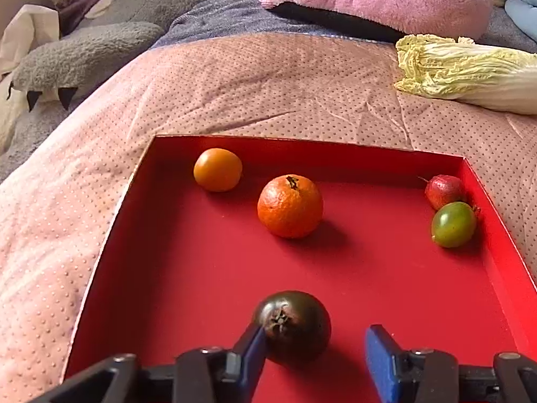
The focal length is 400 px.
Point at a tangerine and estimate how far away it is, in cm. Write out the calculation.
Position in the image: (290, 206)
Endpoints: (256, 206), (323, 206)
Apparent size = 323 − 256 = 67 px
Real size ≈ 4.1 cm
Distance = focal length × real size ÷ apparent size = 400 × 4.1 ÷ 67 = 24.5 cm
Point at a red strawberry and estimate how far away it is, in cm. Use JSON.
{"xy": [444, 190], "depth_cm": 27.4}
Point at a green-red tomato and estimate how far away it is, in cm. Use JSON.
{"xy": [454, 225], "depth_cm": 25.2}
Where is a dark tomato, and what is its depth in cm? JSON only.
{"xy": [296, 330], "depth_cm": 15.0}
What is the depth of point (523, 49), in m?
0.64
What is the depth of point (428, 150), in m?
0.34
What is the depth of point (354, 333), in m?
0.21
